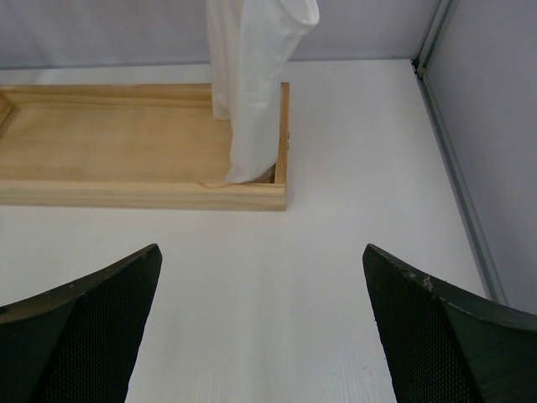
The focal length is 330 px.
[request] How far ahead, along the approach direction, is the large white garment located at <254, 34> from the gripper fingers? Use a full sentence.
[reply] Projected onto the approach axis, the distance from the fingertips to the large white garment located at <254, 34> comes to 0.199 metres.
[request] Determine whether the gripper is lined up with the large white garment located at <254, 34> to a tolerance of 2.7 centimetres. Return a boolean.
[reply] true
